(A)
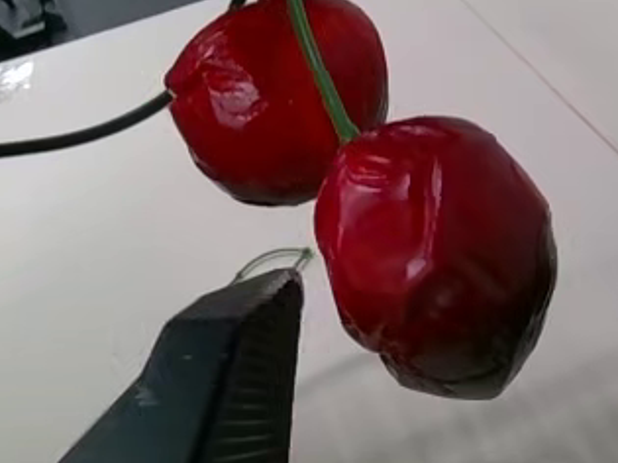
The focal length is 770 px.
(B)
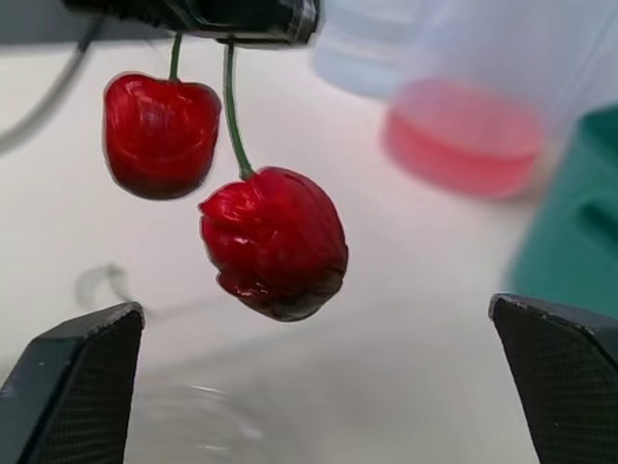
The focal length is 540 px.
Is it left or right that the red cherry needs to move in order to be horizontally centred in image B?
Right.
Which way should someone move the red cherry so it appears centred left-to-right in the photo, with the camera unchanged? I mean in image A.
Left.
